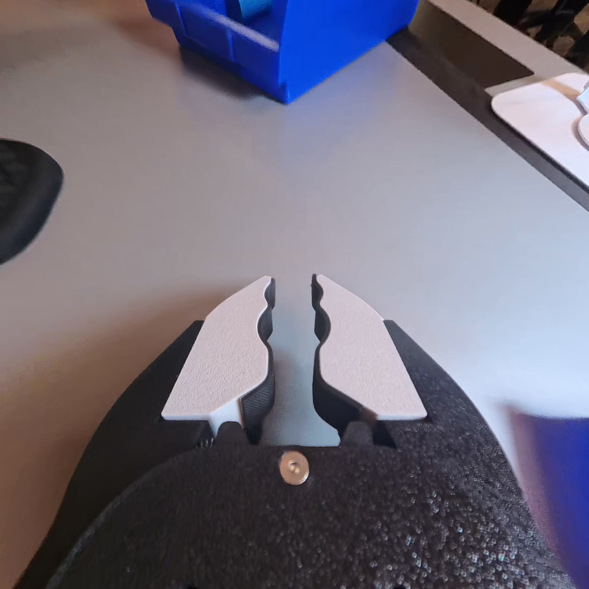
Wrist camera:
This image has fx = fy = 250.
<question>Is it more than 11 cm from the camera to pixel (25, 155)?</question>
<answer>yes</answer>
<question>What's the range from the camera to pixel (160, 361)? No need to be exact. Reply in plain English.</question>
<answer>The camera sees pixel (160, 361) at a depth of 8 cm.</answer>
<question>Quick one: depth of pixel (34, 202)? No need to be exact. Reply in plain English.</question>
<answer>From the lens, pixel (34, 202) is about 19 cm away.</answer>
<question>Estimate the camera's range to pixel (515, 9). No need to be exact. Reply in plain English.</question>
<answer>Pixel (515, 9) lies at roughly 141 cm from the camera.</answer>
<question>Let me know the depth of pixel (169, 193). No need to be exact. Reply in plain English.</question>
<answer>The camera is separated from pixel (169, 193) by 22 cm.</answer>
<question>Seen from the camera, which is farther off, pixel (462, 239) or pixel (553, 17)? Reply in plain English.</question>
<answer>In terms of distance to the camera, between pixel (462, 239) and pixel (553, 17) the larger belongs to pixel (553, 17).</answer>
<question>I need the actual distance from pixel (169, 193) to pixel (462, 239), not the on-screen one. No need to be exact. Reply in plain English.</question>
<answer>Going straight from pixel (169, 193) to pixel (462, 239) covers 25 cm.</answer>
